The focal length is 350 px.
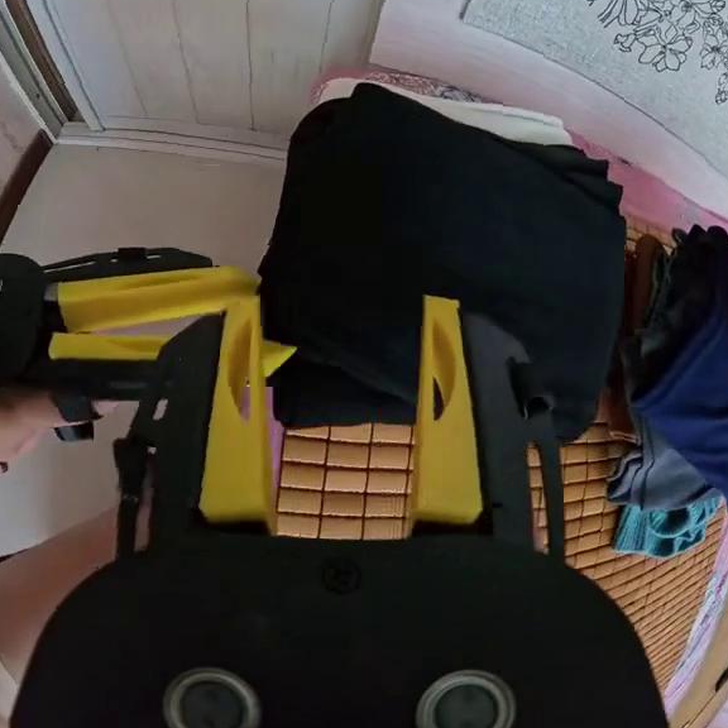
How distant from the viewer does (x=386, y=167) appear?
0.24 metres

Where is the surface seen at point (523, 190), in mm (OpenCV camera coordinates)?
(143, -146, 269)

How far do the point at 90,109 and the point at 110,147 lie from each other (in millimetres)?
164

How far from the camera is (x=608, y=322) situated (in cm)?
30.2

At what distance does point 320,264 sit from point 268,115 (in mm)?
957

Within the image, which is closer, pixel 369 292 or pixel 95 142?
pixel 369 292

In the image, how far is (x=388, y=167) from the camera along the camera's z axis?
243 mm

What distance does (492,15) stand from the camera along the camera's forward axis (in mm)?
370

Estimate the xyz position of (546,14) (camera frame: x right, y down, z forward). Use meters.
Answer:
(0.314, -0.539, 0.344)

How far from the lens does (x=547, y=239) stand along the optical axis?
0.28 m

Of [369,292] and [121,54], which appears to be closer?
[369,292]

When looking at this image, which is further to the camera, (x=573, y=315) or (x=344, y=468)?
(x=344, y=468)

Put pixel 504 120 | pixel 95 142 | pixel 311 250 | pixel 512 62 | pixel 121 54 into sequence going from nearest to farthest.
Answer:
pixel 311 250 < pixel 504 120 < pixel 512 62 < pixel 121 54 < pixel 95 142

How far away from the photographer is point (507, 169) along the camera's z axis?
26.4 centimetres

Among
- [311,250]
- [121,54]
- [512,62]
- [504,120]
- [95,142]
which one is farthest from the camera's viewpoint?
[95,142]

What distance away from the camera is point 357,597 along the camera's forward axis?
4.9 centimetres

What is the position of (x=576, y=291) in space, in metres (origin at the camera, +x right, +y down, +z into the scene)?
(0.195, -0.059, 0.287)

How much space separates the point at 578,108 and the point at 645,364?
1.746ft

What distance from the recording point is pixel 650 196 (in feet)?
1.91

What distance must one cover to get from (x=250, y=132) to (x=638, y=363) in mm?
1193

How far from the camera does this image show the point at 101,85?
69.8cm

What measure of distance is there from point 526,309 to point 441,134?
0.16 meters

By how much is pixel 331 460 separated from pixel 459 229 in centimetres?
26.8
